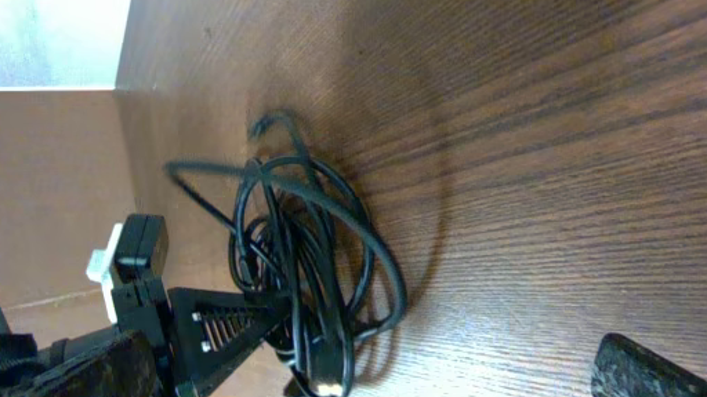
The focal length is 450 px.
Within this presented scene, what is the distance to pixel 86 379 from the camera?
0.08 meters

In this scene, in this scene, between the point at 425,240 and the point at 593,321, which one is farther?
the point at 425,240

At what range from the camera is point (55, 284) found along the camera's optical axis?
34.40 inches

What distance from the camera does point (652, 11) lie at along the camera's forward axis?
0.11m

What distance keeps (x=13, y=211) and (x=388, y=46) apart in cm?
93.9

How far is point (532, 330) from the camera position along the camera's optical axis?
156mm

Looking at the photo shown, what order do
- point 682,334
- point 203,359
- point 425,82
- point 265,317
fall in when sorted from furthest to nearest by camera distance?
point 265,317 > point 203,359 > point 425,82 > point 682,334

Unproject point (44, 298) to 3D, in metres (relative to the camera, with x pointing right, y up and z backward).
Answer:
(-0.580, -0.189, -0.862)

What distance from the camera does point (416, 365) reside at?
0.712 ft

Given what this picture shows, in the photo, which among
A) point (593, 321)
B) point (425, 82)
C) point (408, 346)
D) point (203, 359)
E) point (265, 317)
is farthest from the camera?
point (265, 317)

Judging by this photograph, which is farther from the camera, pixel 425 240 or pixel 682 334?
pixel 425 240

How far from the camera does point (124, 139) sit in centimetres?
96.0

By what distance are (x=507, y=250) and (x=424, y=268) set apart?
0.158 feet

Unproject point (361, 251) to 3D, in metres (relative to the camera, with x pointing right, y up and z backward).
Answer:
(0.005, -0.029, -0.243)

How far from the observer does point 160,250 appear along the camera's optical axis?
0.34m

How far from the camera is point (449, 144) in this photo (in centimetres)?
17.8

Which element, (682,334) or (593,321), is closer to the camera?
(682,334)

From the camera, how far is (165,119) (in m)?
0.61

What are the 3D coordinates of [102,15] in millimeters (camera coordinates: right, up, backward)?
(-401, 294, -734)

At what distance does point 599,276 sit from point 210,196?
16.19 inches

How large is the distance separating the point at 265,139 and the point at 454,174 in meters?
0.19

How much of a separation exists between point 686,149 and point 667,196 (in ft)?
0.04

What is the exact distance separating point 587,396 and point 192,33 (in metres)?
0.46
